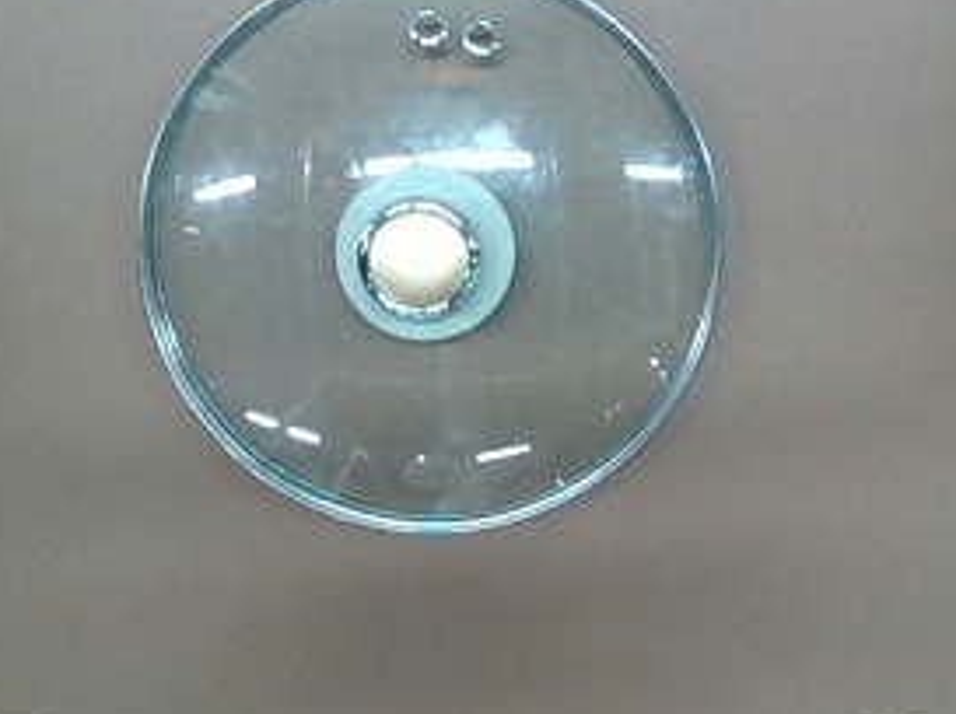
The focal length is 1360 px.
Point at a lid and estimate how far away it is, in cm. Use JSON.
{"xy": [432, 215], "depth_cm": 50.6}
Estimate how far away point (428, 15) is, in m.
0.549
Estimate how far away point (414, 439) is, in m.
0.570
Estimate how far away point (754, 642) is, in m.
0.581
